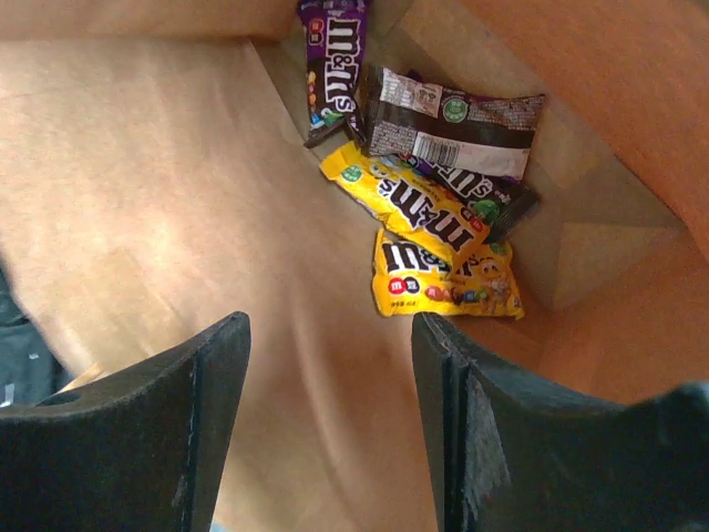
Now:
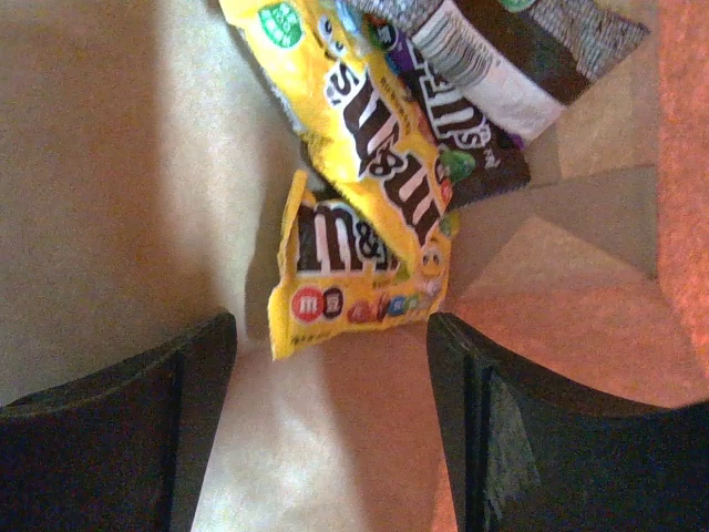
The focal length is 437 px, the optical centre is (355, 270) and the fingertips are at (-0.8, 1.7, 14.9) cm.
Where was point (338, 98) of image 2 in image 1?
[386, 193]
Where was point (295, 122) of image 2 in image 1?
[371, 211]
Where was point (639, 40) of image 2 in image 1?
[541, 100]
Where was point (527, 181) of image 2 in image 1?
[539, 201]
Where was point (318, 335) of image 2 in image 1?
[407, 302]
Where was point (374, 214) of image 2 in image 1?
[425, 242]
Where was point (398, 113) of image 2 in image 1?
[427, 192]
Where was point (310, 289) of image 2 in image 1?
[396, 278]
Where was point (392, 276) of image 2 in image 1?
[456, 276]
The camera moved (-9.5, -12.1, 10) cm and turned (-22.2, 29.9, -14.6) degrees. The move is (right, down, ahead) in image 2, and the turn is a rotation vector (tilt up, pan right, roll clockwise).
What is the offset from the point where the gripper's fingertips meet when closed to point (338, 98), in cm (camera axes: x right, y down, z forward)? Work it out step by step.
In image 1: (386, 193)
Lens distortion: small
Without the rotation = (386, 193) rotated by (22.2, -29.9, 14.6) degrees = (179, -47)
Shift in x = 179 − 338 = -159 px
Pixels from centre = 179 − 355 = -176 px
Depth = (focal length × move right − pixels from centre × move ahead) / shift = (437 × (-9.5) − (-176) × 10) / (-159) = (-4151.5 − (-1760)) / (-159) = -2391.5 / (-159) = 15.0 cm
Right of the camera = (x − centre x) × depth / focal length = (338 − 355) × 15.0 / 437 = -0.6 cm
Down from the camera = (y − centre y) × depth / focal length = (98 − 270) × 15.0 / 437 = -5.9 cm
From the fingertips = (right, down, depth) − fingertips = (-0.6, -5.9, 15.0) − (-0.8, 1.7, 14.9) = (0.2, -7.6, 0.1) cm
Between the fingers? no
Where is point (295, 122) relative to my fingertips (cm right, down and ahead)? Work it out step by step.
In image 1: (371, 211)
Lens distortion: small
Without the rotation = (371, 211) rotated by (22.2, -29.9, 14.6) degrees = (154, -32)
Shift in y = -32 − 122 = -154 px
Pixels from centre = -32 − 270 = -302 px
Depth = (focal length × move down − pixels from centre × move ahead) / shift = (437 × (-12.1) − (-302) × 10) / (-154) = (-5287.7 − (-3020)) / (-154) = -2267.7 / (-154) = 14.7 cm
Right of the camera = (x − centre x) × depth / focal length = (295 − 355) × 14.7 / 437 = -2.0 cm
Down from the camera = (y − centre y) × depth / focal length = (122 − 270) × 14.7 / 437 = -5.0 cm
From the fingertips = (right, down, depth) − fingertips = (-2.0, -5.0, 14.7) − (-0.8, 1.7, 14.9) = (-1.2, -6.7, -0.2) cm
Between the fingers? no
